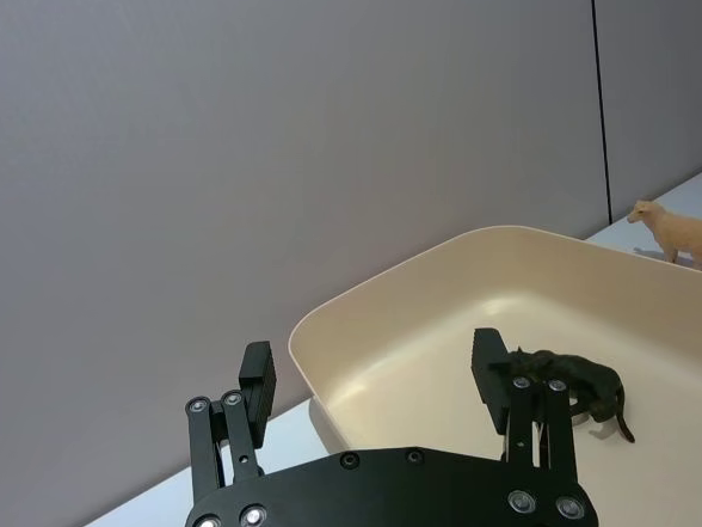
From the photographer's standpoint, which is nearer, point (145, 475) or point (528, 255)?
point (145, 475)

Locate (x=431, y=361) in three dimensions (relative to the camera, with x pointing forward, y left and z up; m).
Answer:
(0.402, -0.069, -0.084)

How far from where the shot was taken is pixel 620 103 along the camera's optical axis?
52.4 cm

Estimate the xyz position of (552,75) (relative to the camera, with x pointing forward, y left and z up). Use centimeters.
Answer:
(46.7, -20.0, 18.7)

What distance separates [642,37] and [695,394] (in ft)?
1.318

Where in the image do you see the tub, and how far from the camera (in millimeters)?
(361, 322), 408 millimeters

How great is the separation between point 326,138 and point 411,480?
29.7cm

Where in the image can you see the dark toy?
[570, 383]

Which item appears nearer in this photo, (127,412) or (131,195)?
(131,195)

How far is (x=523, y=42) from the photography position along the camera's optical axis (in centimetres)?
43.9

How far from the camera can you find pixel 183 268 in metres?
0.344

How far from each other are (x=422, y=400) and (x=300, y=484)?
259 mm

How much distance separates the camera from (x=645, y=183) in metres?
0.587

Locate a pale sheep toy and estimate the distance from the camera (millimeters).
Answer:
(683,231), 412 millimeters

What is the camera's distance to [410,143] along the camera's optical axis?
40.9 cm

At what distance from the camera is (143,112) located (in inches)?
11.96

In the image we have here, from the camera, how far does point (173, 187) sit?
325 millimetres

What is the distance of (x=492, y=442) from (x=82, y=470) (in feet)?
0.990

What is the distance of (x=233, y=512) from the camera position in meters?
0.113

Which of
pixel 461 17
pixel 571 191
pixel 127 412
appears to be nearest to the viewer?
pixel 127 412
